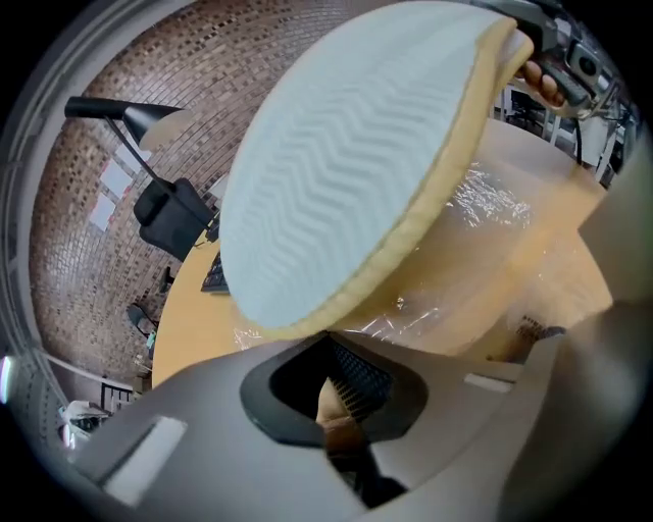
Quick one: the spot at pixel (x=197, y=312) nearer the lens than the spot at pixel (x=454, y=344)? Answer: no
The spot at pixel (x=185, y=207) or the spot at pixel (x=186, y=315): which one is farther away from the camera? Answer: the spot at pixel (x=185, y=207)
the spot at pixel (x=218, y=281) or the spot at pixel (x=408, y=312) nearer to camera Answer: the spot at pixel (x=408, y=312)
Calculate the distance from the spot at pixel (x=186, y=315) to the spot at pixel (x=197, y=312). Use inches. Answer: 2.3 in
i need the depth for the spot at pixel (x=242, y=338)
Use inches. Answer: 5.6 in
